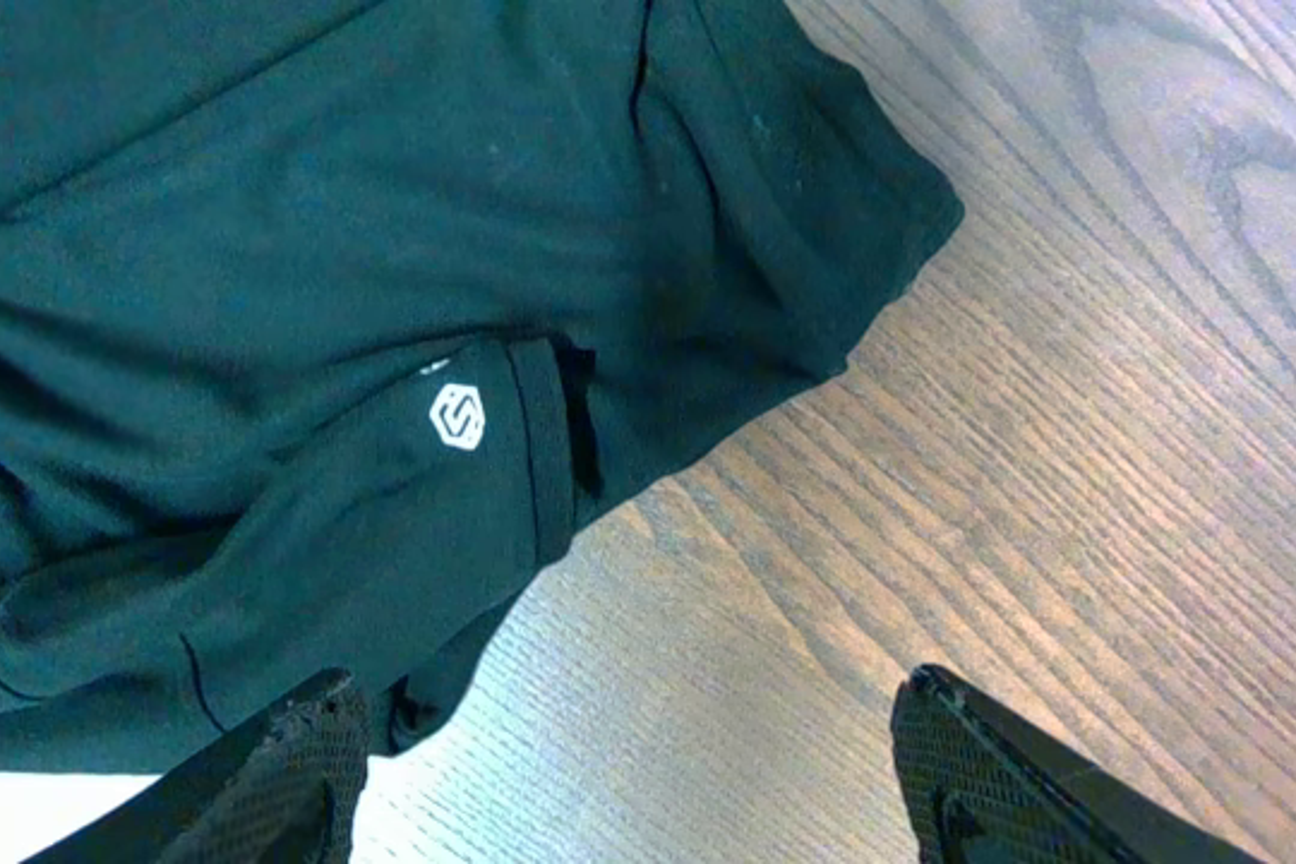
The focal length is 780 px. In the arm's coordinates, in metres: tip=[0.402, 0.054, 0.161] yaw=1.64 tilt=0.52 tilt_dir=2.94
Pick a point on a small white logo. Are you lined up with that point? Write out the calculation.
Small white logo: pixel (454, 409)
Going straight down, the gripper lands at: (559, 562)
Gap right in the picture ≈ -0.032 m
Gap up in the picture ≈ 0.045 m
Picture right, in the arm's axes = (cos(yaw), sin(yaw)) = (cos(1.64), sin(1.64)) = (-0.069, 0.998)
Picture up, in the arm's axes = (-sin(yaw), cos(yaw)) = (-0.998, -0.069)
Move = gap right × picture right + gap up × picture up = -0.032 × (-0.069, 0.998) + 0.045 × (-0.998, -0.069) = (-0.043, -0.035) m
Goal = tip + move = (0.402, 0.054) + (-0.043, -0.035) = (0.359, 0.019) m
Length of the move = √((-0.043)² + (-0.035)²) = 0.055 m
Lined up (within 0.02 m)? 0.055 ≥ 0.02, so no
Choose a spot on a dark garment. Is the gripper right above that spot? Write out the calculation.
Dark garment: pixel (270, 231)
Going straight down, the gripper lands at: (559, 562)
Gap right in the picture ≈ -0.095 m
Gap up in the picture ≈ 0.104 m
Picture right, in the arm's axes = (cos(yaw), sin(yaw)) = (cos(1.64), sin(1.64)) = (-0.069, 0.998)
Picture up, in the arm's axes = (-sin(yaw), cos(yaw)) = (-0.998, -0.069)
Move = gap right × picture right + gap up × picture up = -0.095 × (-0.069, 0.998) + 0.104 × (-0.998, -0.069) = (-0.097, -0.102) m
Goal = tip + move = (0.402, 0.054) + (-0.097, -0.102) = (0.305, -0.048) m
Length of the move = √((-0.097)² + (-0.102)²) = 0.141 m
Lined up (within 0.02 m)? 0.141 ≥ 0.02, so no
